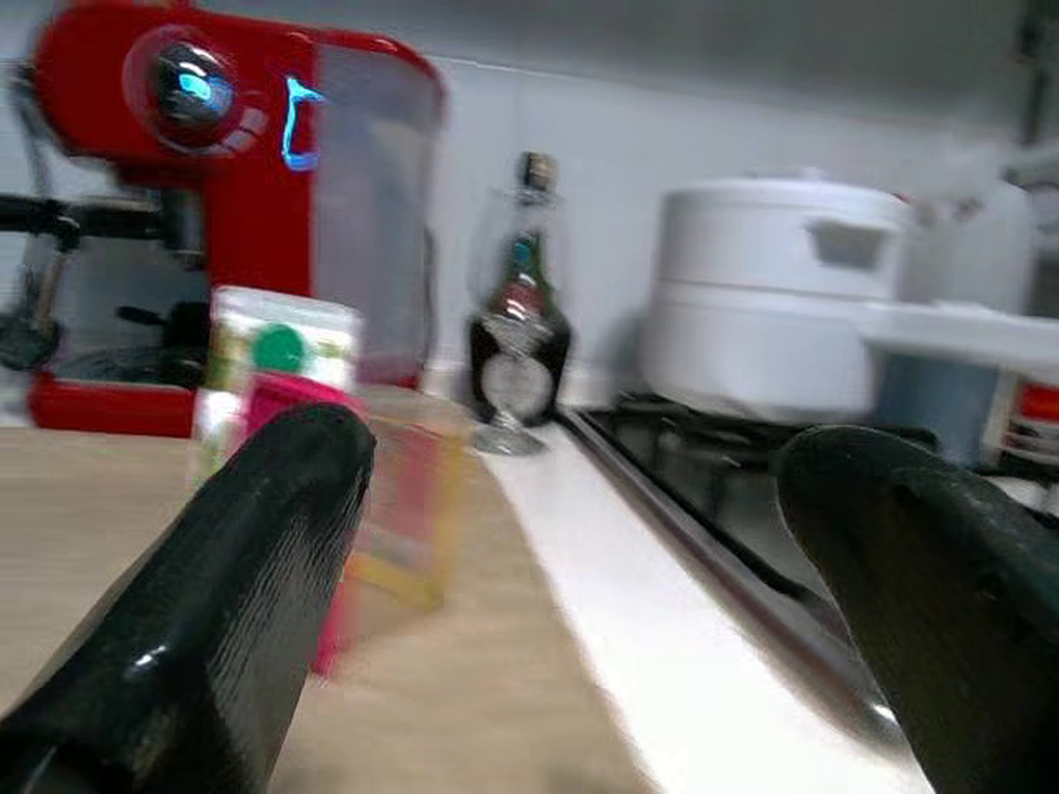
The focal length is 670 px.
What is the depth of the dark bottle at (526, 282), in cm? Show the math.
Real span ≈ 22.0 cm
Edge pixels: (511, 405), (543, 156)
Apparent span = sqrt((543 - 511)^2 + (405 - 156)^2) = 251 px
Distance = focal length * real span / apparent span = 670 * 22.0 / 251 = 58.7 cm
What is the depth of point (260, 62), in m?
0.41
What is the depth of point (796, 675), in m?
0.24
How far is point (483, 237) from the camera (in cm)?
67.2
